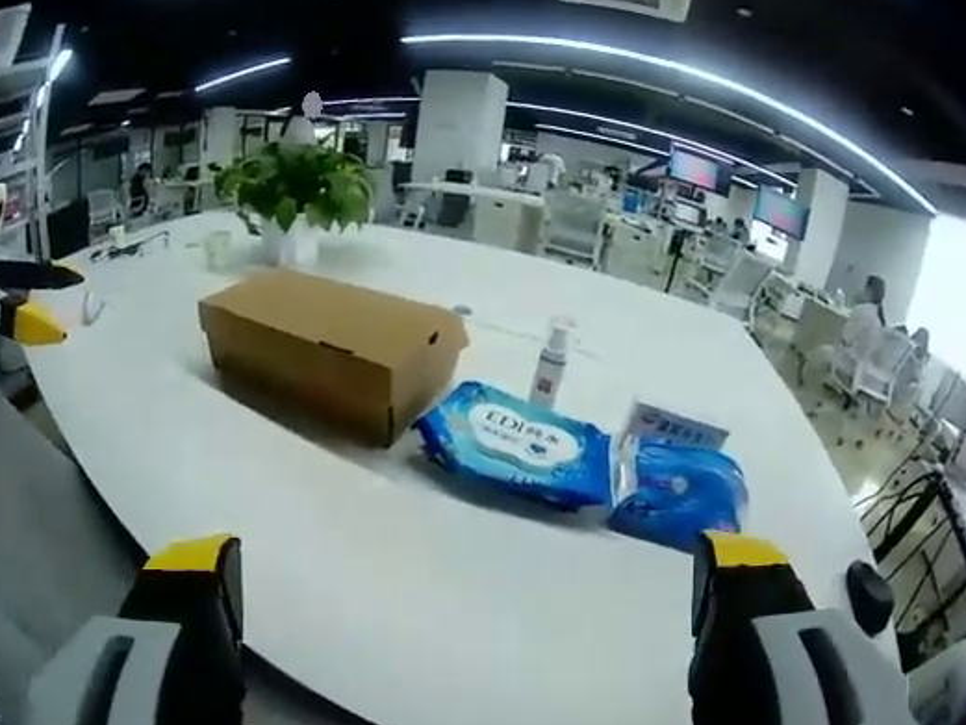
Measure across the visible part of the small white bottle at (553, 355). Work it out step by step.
Real size ≈ 9.3 cm
Edge pixels: (540, 403), (564, 319)
Apparent size = √((564 - 540)² + (403 - 319)²) = 87 px
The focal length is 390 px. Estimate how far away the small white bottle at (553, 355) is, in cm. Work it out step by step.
Depth = focal length · real size / apparent size = 390 · 9.3 / 87 = 41.7 cm
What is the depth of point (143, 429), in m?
0.322
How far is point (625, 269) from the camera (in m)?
2.933
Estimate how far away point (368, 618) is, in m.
0.218
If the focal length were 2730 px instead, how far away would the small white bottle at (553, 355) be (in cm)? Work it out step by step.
Depth = focal length · real size / apparent size = 2730 · 9.3 / 87 = 291.8 cm
